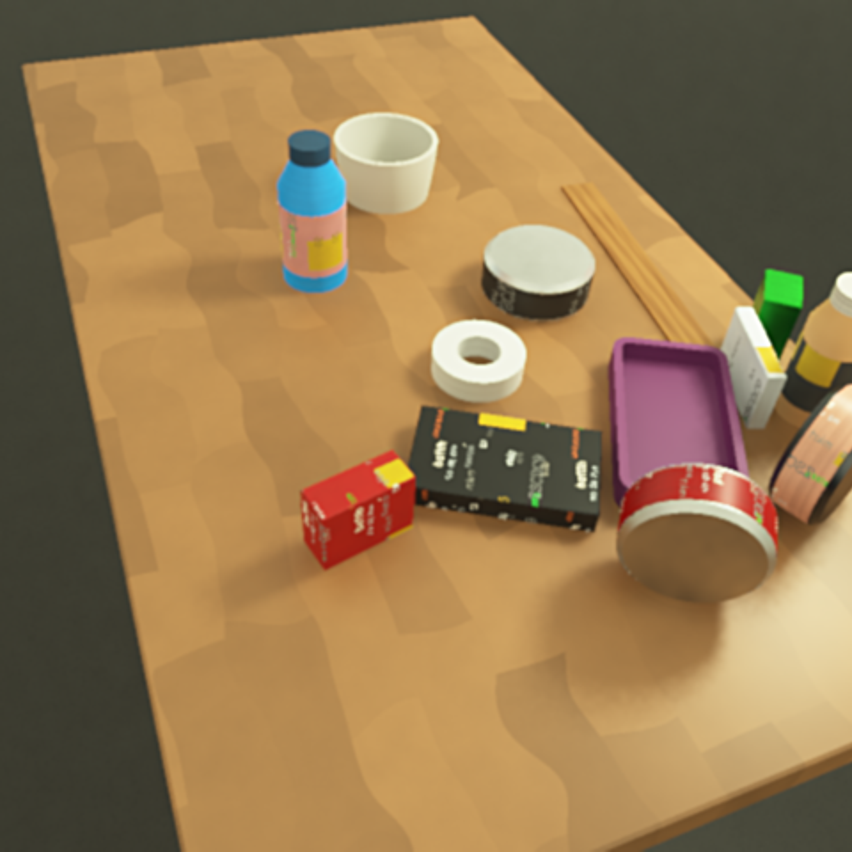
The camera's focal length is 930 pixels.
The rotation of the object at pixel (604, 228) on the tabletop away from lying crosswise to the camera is 74°.
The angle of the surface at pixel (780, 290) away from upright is 90°.
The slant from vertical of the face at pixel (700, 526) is 0°.
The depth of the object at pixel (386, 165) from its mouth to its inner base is 43 millimeters.
